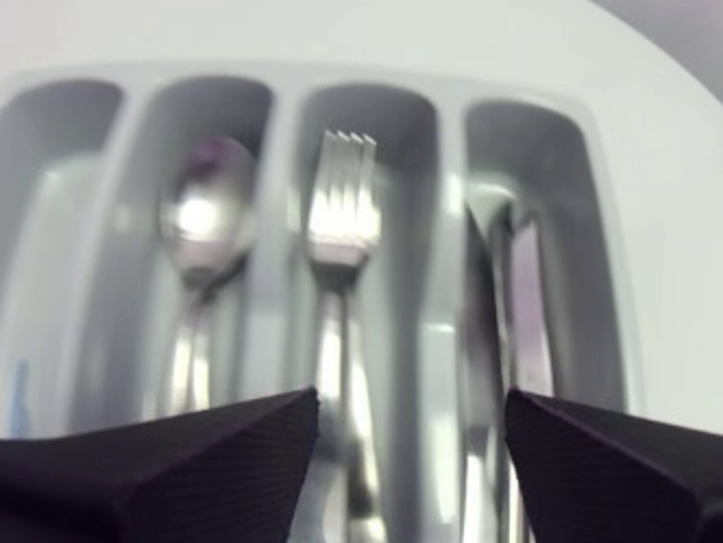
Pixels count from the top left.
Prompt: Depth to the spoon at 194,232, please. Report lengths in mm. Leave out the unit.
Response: 197

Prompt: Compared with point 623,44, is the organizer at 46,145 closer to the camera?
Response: yep

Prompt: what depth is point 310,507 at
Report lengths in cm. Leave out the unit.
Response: 16.5

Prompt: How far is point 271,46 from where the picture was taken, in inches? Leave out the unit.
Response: 10.9

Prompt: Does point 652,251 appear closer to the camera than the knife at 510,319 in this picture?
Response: nope

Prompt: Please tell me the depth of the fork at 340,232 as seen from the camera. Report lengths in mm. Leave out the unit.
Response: 208

